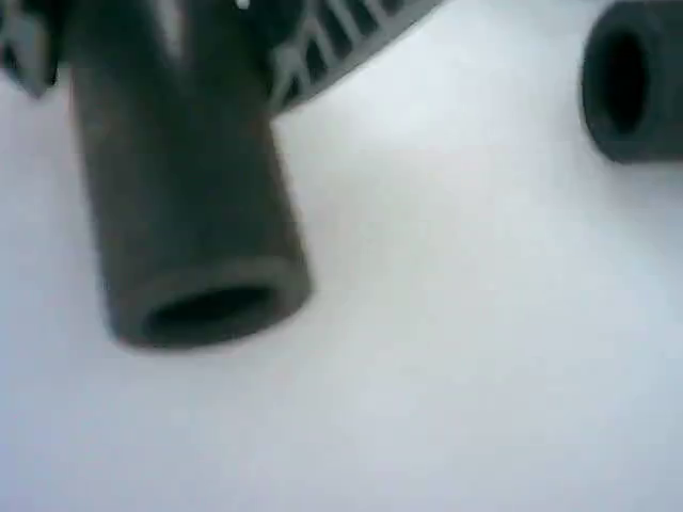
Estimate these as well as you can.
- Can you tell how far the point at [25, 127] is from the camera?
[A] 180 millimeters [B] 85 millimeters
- A
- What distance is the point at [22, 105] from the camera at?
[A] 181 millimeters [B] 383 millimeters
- A
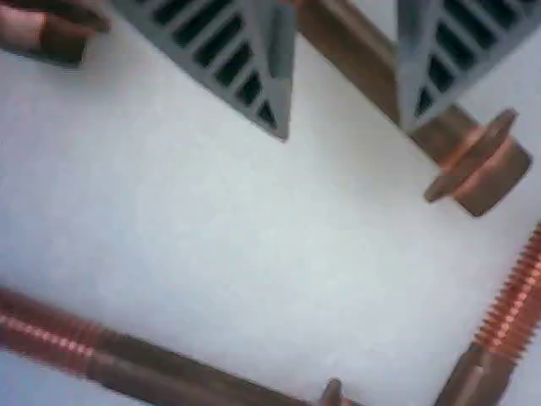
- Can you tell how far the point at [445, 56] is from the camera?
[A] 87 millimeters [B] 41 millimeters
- A
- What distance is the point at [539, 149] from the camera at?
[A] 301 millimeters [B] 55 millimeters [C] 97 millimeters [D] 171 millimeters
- D
